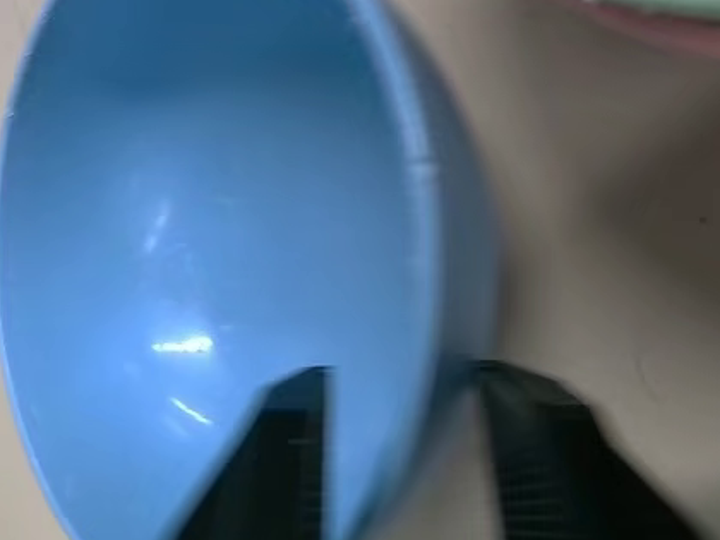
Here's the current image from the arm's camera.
<question>Estimate how far point (318, 227) lies from point (659, 336) in the physical scene. Tell me briefly.</question>
<answer>0.082 metres or so.</answer>
<question>Out of point (199, 369) and point (659, 336), which is closer in? Tell me briefly.</question>
<answer>Going with point (659, 336).</answer>
<question>Along the viewing direction, how far away is point (148, 278)? Tell me briefly.</question>
<answer>Close to 0.197 metres.</answer>
